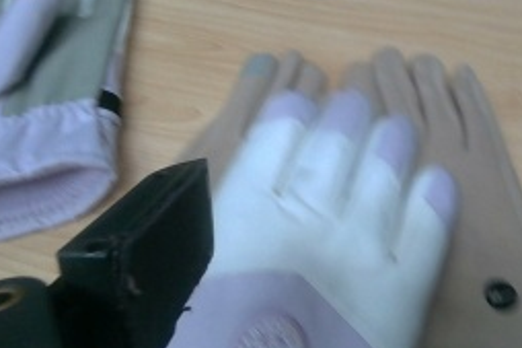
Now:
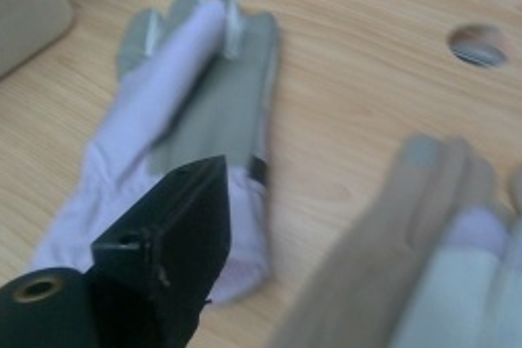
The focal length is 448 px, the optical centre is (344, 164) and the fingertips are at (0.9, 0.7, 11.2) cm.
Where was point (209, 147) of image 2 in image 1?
[60, 88]
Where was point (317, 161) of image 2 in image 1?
[171, 92]
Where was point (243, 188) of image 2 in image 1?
[91, 114]
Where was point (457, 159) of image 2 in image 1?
[288, 67]
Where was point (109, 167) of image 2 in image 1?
out of view
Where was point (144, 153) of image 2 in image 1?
out of view
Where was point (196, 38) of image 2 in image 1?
out of view
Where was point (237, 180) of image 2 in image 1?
[84, 107]
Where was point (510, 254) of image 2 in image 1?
[313, 118]
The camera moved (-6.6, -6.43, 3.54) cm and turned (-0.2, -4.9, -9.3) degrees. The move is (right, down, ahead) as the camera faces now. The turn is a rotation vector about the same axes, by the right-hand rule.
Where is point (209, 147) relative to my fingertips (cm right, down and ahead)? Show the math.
Match in image 1: (60, 88)
Lens distortion: small
Without the rotation = (60, 88) rotated by (0.2, 4.9, 9.3) degrees = (126, 50)
Parallax in y = 50 − 147 = -97 px
Pixels from centre = 50 − 164 = -114 px
Depth = (focal length × move down − pixels from centre × move ahead) / parallax = (448 × (-6.43) − (-114) × 3.54) / (-97) = (-2880.64 − (-403.56)) / (-97) = -2477.08 / (-97) = 25.5 cm
Right of the camera = (x − centre x) × depth / focal length = (209 − 344) × 25.5 / 448 = -7.7 cm
Down from the camera = (y − centre y) × depth / focal length = (147 − 164) × 25.5 / 448 = -1.0 cm
From the fingertips = (right, down, depth) − fingertips = (-7.7, -1.0, 25.5) − (0.9, 0.7, 11.2) = (-8.6, -1.7, 14.3) cm
Between the fingers? no
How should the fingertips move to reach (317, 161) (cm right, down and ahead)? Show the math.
Match in image 1: (171, 92)
Lens distortion: small
Without the rotation = (171, 92) rotated by (0.2, 4.9, 9.3) degrees = (227, 69)
Parallax in y = 69 − 161 = -92 px
Pixels from centre = 69 − 164 = -95 px
Depth = (focal length × move down − pixels from centre × move ahead) / parallax = (448 × (-6.43) − (-95) × 3.54) / (-92) = (-2880.64 − (-336.3)) / (-92) = -2544.34 / (-92) = 27.7 cm
Right of the camera = (x − centre x) × depth / focal length = (317 − 344) × 27.7 / 448 = -1.7 cm
Down from the camera = (y − centre y) × depth / focal length = (161 − 164) × 27.7 / 448 = -0.2 cm
From the fingertips = (right, down, depth) − fingertips = (-1.7, -0.2, 27.7) − (0.9, 0.7, 11.2) = (-2.6, -0.9, 16.5) cm
Between the fingers? no
